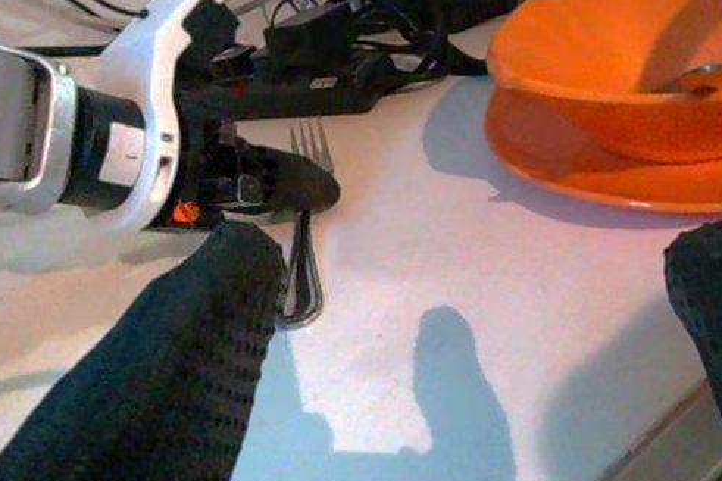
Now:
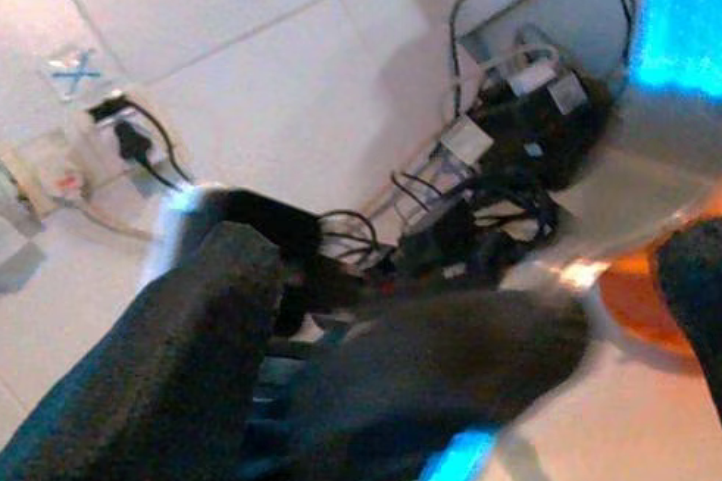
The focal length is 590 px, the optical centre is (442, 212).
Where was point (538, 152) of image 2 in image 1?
out of view
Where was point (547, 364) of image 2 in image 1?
moved
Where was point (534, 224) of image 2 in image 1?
[418, 58]
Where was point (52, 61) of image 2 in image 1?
out of view
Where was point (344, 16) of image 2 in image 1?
out of view
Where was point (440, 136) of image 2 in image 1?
out of view
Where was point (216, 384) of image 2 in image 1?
on the gripper
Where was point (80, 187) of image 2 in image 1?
out of view
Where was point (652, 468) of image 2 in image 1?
[515, 301]
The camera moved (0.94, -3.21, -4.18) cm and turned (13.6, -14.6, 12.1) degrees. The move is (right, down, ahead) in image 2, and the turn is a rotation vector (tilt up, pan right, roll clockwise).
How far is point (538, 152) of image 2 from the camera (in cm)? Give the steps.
Same point in image 1: out of view, so can't triangulate
Estimated depth ≈ 63.8 cm
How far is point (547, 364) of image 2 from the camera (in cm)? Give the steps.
Same point in image 1: it moved, so can't triangulate
Estimated depth ≈ 9.5 cm
